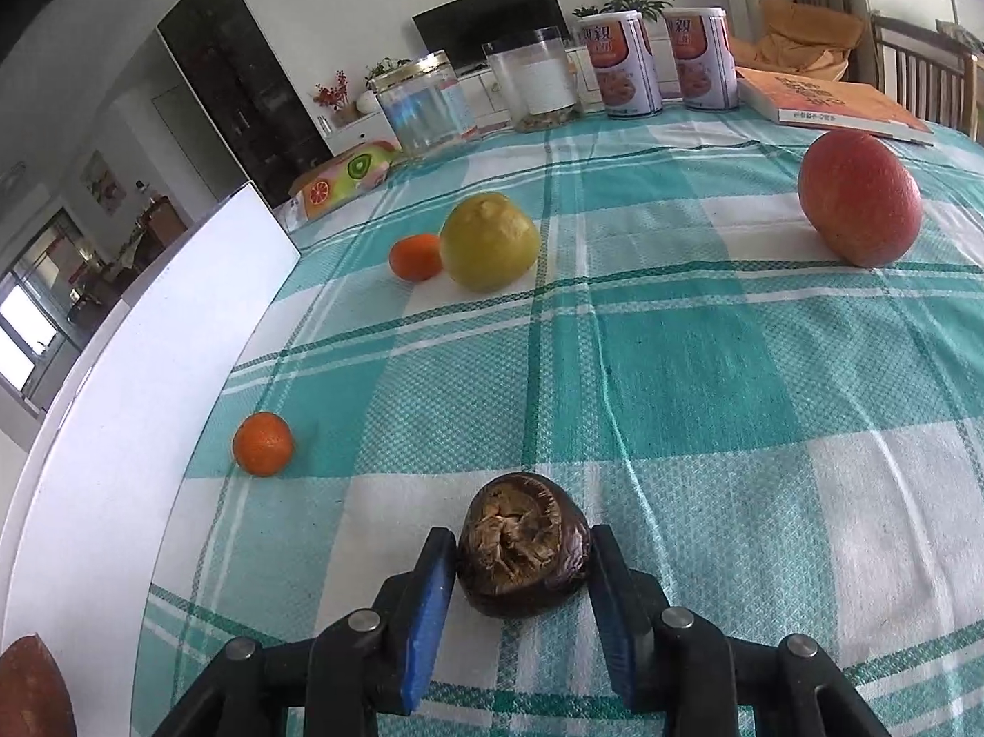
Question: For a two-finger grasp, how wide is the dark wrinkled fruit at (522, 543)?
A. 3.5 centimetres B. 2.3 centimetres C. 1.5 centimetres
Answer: A

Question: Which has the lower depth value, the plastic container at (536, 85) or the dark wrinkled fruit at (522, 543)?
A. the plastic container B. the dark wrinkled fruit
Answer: B

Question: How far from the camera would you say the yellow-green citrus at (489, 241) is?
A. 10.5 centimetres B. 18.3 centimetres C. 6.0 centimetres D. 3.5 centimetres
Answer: B

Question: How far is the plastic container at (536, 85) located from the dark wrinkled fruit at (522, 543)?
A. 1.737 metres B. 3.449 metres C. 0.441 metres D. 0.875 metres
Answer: C

